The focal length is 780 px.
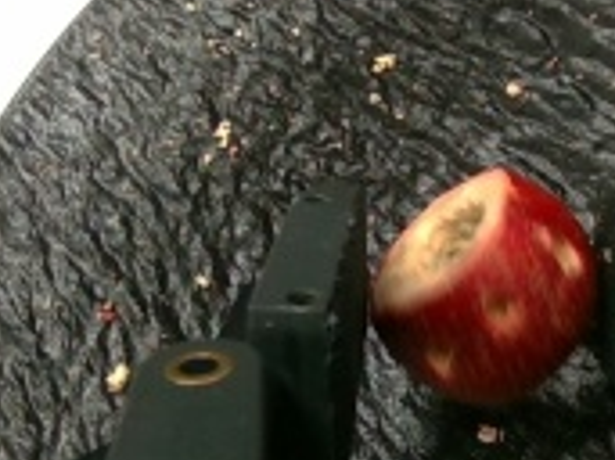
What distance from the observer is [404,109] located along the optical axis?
5.67 inches

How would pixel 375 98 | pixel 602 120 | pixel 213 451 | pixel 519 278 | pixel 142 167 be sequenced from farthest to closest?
pixel 142 167 → pixel 375 98 → pixel 602 120 → pixel 519 278 → pixel 213 451

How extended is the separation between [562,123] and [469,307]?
0.169 ft

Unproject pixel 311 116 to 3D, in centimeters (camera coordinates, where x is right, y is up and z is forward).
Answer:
(0.1, 2.3, 15.6)

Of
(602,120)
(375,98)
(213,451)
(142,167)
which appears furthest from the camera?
(142,167)

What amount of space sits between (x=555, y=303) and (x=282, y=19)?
0.107 metres

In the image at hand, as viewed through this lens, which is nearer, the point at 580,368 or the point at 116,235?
the point at 580,368

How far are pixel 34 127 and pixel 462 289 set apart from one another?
0.432ft

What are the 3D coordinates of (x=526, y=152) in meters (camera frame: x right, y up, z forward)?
(0.036, 0.013, 0.125)

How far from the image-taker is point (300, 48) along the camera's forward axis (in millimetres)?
166

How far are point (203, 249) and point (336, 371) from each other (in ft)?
0.270

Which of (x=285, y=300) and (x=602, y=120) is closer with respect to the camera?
(x=285, y=300)

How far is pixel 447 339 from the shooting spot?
87 millimetres

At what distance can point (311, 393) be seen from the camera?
7.3 cm

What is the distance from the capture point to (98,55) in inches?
7.48

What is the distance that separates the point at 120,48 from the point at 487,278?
5.12 inches

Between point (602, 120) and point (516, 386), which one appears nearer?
point (516, 386)

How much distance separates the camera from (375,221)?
136 mm

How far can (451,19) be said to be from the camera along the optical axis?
0.147 m

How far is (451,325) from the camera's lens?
8.6cm

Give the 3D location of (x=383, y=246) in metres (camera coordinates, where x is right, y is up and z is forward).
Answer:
(0.013, -0.003, 0.129)

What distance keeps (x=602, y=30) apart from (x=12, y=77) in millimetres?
191

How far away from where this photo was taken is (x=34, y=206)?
0.584ft
